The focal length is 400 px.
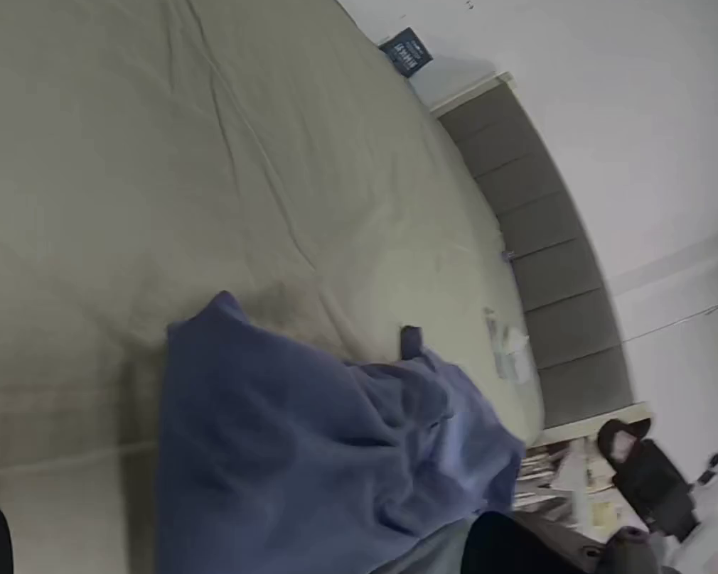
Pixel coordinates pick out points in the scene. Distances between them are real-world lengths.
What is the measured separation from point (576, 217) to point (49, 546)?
51.51 inches

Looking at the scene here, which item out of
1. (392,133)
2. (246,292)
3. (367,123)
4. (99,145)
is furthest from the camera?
(392,133)

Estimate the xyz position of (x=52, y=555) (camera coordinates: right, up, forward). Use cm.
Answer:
(-8.2, -7.8, 7.3)

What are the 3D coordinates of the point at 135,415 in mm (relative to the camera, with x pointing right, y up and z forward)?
(-74, -44, 117)

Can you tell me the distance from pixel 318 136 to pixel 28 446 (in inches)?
13.02

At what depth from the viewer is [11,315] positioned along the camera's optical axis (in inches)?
3.49

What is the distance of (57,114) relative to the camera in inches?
4.93

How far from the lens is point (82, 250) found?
0.391ft

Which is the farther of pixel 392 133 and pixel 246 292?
pixel 392 133

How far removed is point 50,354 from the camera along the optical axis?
9.7 centimetres

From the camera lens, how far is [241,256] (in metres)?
0.198

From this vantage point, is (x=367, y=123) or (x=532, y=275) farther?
(x=532, y=275)

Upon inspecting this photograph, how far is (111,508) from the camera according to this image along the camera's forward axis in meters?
0.096

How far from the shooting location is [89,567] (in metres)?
0.081

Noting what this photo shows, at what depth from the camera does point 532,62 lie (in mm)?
1366

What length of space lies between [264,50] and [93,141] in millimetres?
255

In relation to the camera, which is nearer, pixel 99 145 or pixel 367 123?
pixel 99 145

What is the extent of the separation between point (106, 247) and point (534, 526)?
6.22 inches

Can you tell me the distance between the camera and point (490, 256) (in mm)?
1028

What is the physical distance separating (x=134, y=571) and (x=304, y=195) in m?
0.250

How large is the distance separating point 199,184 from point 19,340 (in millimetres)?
123

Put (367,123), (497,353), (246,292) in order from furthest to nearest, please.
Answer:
(497,353) → (367,123) → (246,292)

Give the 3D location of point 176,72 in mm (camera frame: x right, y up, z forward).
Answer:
(-101, 134, 206)
